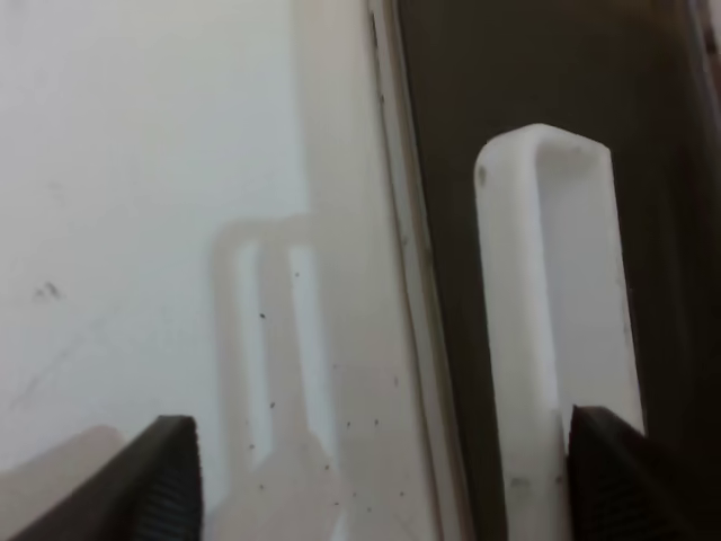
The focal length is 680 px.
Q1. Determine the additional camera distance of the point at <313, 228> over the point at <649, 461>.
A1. about 6.6cm

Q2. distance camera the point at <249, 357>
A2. about 14.5cm

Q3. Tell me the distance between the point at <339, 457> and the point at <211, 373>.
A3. about 3.8cm

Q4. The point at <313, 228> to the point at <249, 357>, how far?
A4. about 3.5cm

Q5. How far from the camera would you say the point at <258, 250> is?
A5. about 15.1cm

